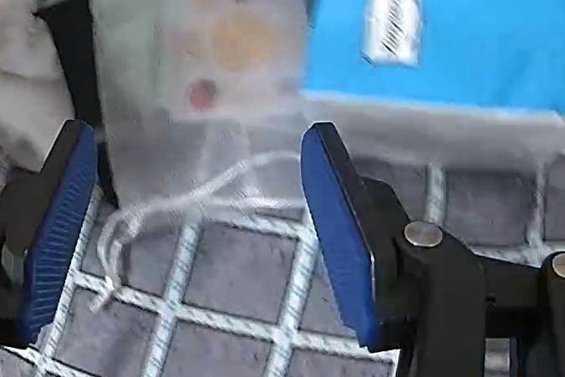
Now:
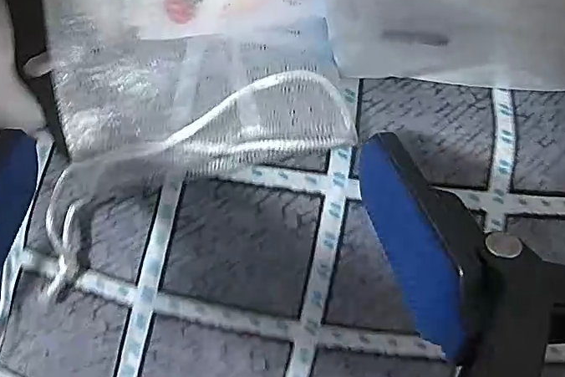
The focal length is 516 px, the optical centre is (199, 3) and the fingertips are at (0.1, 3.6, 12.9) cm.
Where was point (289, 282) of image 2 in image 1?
[273, 298]
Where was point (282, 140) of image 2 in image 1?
[273, 200]
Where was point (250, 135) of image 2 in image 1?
[250, 194]
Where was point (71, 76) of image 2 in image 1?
[120, 145]
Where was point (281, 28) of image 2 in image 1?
[276, 118]
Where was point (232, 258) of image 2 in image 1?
[234, 280]
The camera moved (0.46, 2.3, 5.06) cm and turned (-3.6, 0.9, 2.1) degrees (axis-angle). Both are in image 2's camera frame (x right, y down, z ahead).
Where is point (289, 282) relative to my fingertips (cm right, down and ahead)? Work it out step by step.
In image 1: (273, 298)
Lens distortion: too large to triangulate
Estimated depth ~ 11.3 cm
Right of the camera ~ 2.2 cm
Down from the camera ~ 6.9 cm
Offset = (right, down, depth) - fingertips = (2.2, 6.9, 11.3) - (0.1, 3.6, 12.9) = (2.1, 3.3, -1.6) cm
Is that point where the fingertips would close? no
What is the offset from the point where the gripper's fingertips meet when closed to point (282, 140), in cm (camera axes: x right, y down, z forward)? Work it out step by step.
In image 1: (273, 200)
Lens distortion: too large to triangulate
Estimated depth ~ 11.7 cm
Right of the camera = (x - centre x) * depth / focal length = (282 - 199) * 11.7 / 516 = 1.9 cm
Down from the camera = (y - centre y) * depth / focal length = (140 - 3) * 11.7 / 516 = 3.1 cm
Offset = (right, down, depth) - fingertips = (1.9, 3.1, 11.7) - (0.1, 3.6, 12.9) = (1.8, -0.5, -1.2) cm
Is that point where the fingertips would close? yes
